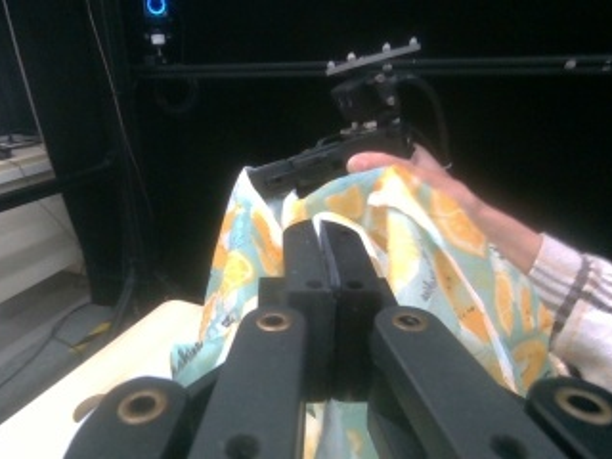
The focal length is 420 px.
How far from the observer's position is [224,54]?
3.732 ft

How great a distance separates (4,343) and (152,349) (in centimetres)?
142.8

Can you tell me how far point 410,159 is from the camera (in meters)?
0.34

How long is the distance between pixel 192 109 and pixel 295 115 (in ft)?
1.09

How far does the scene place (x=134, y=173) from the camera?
1.22m

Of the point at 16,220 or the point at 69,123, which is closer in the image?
the point at 69,123

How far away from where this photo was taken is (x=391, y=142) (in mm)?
328

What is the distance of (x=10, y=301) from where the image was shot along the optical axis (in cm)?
182.3

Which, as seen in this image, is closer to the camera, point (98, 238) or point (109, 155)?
point (109, 155)

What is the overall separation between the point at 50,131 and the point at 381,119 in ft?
3.41

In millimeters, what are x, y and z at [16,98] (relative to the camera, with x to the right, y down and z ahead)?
(-1175, -533, 1584)

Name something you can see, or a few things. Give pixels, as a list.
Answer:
- cloth [435,278]

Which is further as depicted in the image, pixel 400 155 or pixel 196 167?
pixel 196 167

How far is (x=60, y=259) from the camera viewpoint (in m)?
1.65

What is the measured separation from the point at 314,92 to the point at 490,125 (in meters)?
0.42

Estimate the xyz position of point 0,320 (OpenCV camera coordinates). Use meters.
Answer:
(-1.341, 0.400, 1.714)

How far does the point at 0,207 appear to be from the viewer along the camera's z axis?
39.19 inches

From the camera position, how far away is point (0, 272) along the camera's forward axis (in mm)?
1443
